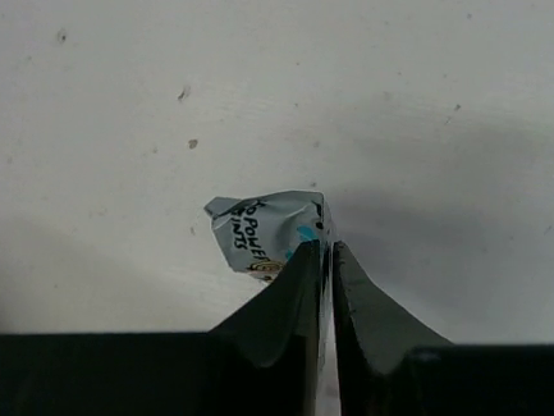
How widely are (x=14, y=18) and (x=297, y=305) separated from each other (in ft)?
1.00

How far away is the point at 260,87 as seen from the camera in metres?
0.26

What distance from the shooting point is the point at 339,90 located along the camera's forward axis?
244mm

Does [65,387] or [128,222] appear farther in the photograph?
[128,222]

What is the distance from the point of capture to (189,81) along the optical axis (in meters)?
0.28

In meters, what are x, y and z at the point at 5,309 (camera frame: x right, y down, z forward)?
(-0.168, 0.063, 0.334)

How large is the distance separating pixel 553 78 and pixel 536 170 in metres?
0.04

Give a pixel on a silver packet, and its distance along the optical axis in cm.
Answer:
(257, 231), 15.7 cm

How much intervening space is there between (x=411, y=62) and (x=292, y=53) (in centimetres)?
6.0

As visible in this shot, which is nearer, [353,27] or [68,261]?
[353,27]

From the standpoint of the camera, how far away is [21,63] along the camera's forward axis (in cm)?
31.7

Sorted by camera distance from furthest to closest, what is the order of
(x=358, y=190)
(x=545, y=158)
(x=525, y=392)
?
1. (x=358, y=190)
2. (x=545, y=158)
3. (x=525, y=392)

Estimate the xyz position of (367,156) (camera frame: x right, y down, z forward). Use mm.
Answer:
(44, -25, 241)

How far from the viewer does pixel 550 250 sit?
214mm

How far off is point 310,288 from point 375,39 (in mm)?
167

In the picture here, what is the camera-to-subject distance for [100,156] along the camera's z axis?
0.30 meters

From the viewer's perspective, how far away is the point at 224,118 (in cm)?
26.8

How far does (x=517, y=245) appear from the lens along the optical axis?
0.22m
